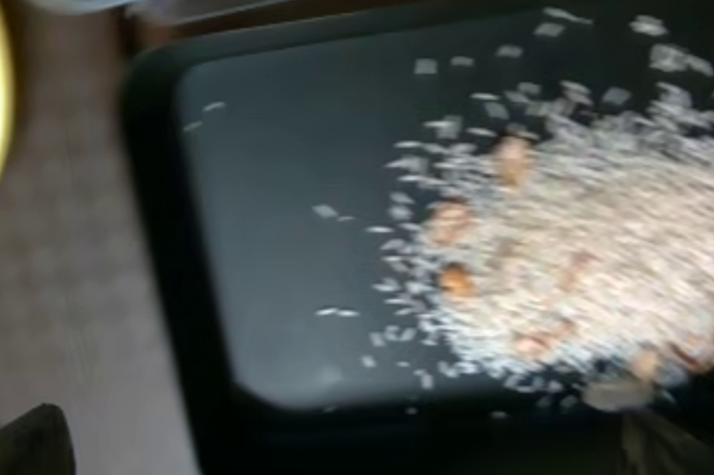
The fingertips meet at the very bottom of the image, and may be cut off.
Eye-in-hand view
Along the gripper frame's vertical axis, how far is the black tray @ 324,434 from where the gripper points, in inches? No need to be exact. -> It's 6 inches down in the gripper's frame.
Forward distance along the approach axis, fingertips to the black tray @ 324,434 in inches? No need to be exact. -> 7 inches from the fingertips.
